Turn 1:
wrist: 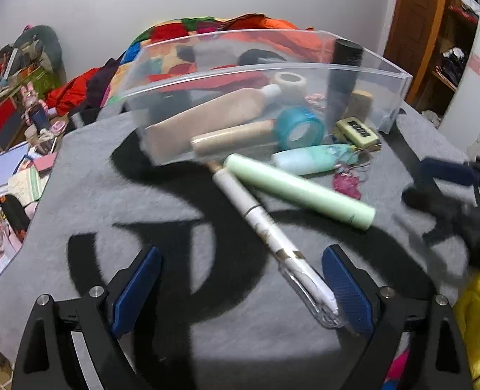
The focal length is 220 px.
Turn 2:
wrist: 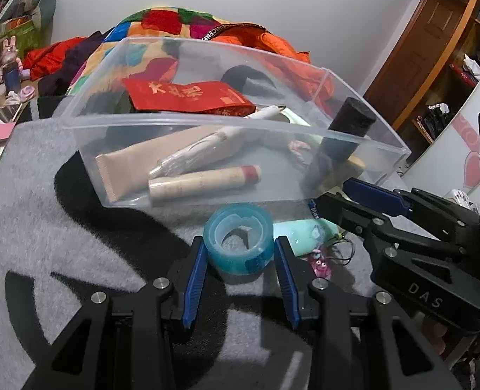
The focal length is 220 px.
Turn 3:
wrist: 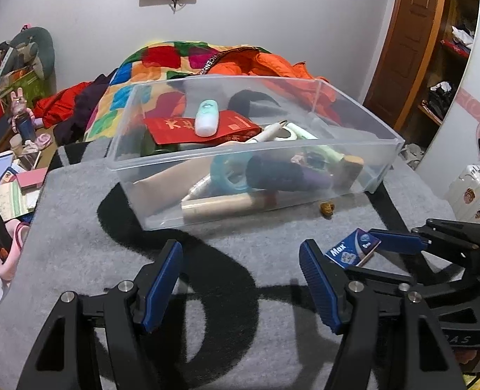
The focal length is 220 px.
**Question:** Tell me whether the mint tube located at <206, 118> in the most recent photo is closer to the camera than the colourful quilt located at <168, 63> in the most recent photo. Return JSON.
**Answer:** {"estimate": true}

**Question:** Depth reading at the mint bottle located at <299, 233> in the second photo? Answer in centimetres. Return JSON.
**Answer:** {"estimate_cm": 14.1}

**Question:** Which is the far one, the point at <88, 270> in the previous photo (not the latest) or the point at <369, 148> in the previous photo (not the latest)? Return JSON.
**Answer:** {"estimate": "point at <369, 148> in the previous photo (not the latest)"}

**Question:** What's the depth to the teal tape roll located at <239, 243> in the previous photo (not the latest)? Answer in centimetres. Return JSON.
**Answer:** {"estimate_cm": 12.8}

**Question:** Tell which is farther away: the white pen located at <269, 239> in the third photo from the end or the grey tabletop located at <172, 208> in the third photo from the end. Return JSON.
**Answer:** {"estimate": "grey tabletop"}

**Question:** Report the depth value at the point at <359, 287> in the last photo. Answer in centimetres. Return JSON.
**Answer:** {"estimate_cm": 7.1}

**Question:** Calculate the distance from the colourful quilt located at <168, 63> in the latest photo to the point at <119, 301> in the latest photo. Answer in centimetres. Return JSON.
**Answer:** {"estimate_cm": 81.7}

